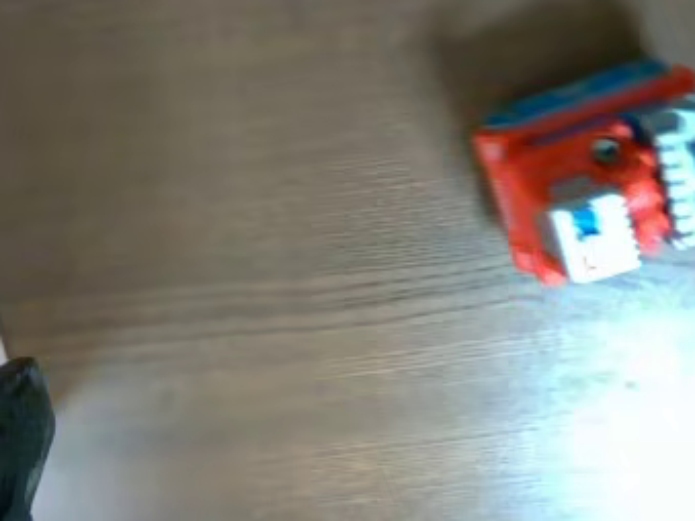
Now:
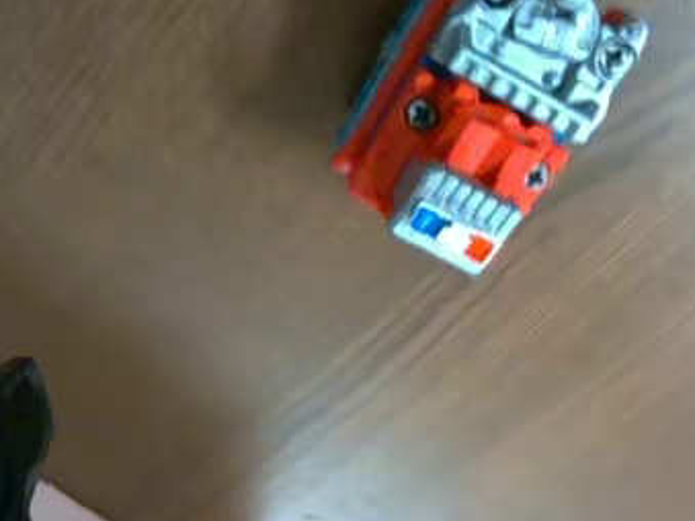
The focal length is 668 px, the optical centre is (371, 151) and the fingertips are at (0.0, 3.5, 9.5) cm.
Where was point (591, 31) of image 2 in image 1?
out of view
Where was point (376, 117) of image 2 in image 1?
[556, 129]
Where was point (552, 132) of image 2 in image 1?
[671, 226]
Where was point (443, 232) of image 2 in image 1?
[590, 237]
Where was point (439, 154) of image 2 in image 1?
[612, 185]
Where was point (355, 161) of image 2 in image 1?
[513, 146]
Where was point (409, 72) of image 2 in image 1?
[602, 117]
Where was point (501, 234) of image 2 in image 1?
[616, 264]
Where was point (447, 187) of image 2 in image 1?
[615, 210]
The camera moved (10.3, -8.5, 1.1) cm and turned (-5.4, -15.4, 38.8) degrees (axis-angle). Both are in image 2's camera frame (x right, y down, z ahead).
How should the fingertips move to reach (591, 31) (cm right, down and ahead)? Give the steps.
In image 1: out of view, so can't triangulate
Depth by eye ≈ 19.3 cm
Right of the camera = (x - centre x) * depth / focal length = (591 - 371) * 19.3 / 668 = 6.4 cm
Down from the camera = (y - centre y) * depth / focal length = (31 - 151) * 19.3 / 668 = -3.5 cm
Offset = (right, down, depth) - fingertips = (6.4, -3.5, 19.3) - (0.0, 3.5, 9.5) = (6.4, -7.0, 9.8) cm
Would the fingertips close on that exact spot? no
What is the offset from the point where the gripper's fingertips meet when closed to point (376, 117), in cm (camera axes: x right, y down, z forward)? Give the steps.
In image 1: (556, 129)
Lens distortion: small
Without the rotation = (556, 129) rotated by (5.4, 15.4, -38.8) degrees = (673, -126)
Shift in x = 673 - 376 = 297 px
Pixels from centre = 673 - 371 = 302 px
Depth = (focal length * move right - pixels from centre * move ahead) / shift = (668 * 10.3 - 302 * 1.1) / 297 = (6880.4 - 332.2) / 297 = 6548.2 / 297 = 22.0 cm
Right of the camera = (x - centre x) * depth / focal length = (376 - 371) * 22.0 / 668 = 0.2 cm
Down from the camera = (y - centre y) * depth / focal length = (117 - 151) * 22.0 / 668 = -1.1 cm
Offset = (right, down, depth) - fingertips = (0.2, -1.1, 22.0) - (0.0, 3.5, 9.5) = (0.2, -4.6, 12.5) cm
Would the fingertips close on that exact spot? no
